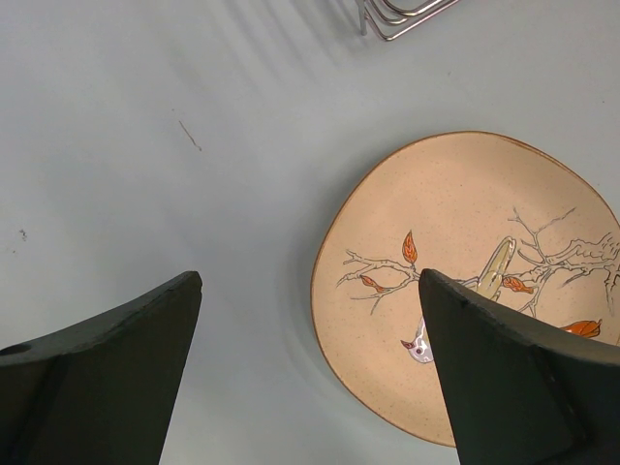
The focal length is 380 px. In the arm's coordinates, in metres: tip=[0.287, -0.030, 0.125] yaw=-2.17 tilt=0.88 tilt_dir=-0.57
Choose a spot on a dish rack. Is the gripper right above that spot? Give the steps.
Dish rack: at (394, 19)
Going straight down, the gripper lands at: (315, 262)
Error right in the image ≈ 0.055 m
Error up in the image ≈ 0.165 m
Image right, in the arm's axes = (cos(yaw), sin(yaw)) = (cos(-2.17), sin(-2.17)) = (-0.564, -0.826)
Image up, in the arm's axes = (-sin(yaw), cos(yaw)) = (0.826, -0.564)
Move = error right × image right + error up × image up = 0.055 × (-0.564, -0.826) + 0.165 × (0.826, -0.564) = (0.105, -0.138) m
New position = tip + move = (0.287, -0.030) + (0.105, -0.138) = (0.392, -0.168) m
Length of the move = √(0.105² + (-0.138)²) = 0.173 m
Lined up (within 0.02 m)? 0.173 ≥ 0.02, so no
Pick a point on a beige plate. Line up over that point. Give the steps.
Beige plate: at (479, 207)
Going straight down, the gripper lands at: (315, 262)
Error right in the image ≈ 0.110 m
Error up in the image ≈ 0.035 m
Image right, in the arm's axes = (cos(yaw), sin(yaw)) = (cos(-2.17), sin(-2.17)) = (-0.564, -0.826)
Image up, in the arm's axes = (-sin(yaw), cos(yaw)) = (0.826, -0.564)
Move = error right × image right + error up × image up = 0.110 × (-0.564, -0.826) + 0.035 × (0.826, -0.564) = (-0.033, -0.111) m
New position = tip + move = (0.287, -0.030) + (-0.033, -0.111) = (0.254, -0.141) m
Length of the move = √((-0.033)² + (-0.111)²) = 0.116 m
Lined up before moving (within 0.02 m)? 0.116 ≥ 0.02, so no
